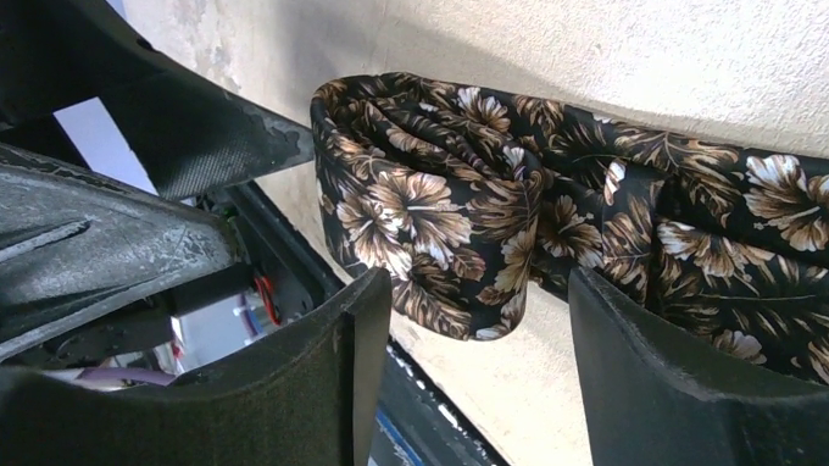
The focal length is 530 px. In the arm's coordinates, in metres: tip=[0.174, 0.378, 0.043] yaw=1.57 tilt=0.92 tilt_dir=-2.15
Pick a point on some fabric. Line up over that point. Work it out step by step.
Fabric: pixel (811, 258)
Where the gripper would land: (479, 277)
Error right in the image ≈ 0.071 m
Error up in the image ≈ 0.024 m
Image right, in the arm's axes = (cos(yaw), sin(yaw)) = (cos(1.57), sin(1.57)) = (0.001, 1.000)
Image up, in the arm's axes = (-sin(yaw), cos(yaw)) = (-1.000, 0.001)
Move = error right * image right + error up * image up = 0.071 * (0.001, 1.000) + 0.024 * (-1.000, 0.001) = (-0.024, 0.071) m
New position = tip + move = (0.174, 0.378) + (-0.024, 0.071) = (0.150, 0.449) m
Distance to move = sqrt((-0.024)^2 + 0.071^2) = 0.075 m
Lined up to begin with (within 0.02 m)? 0.075 >= 0.02, so no
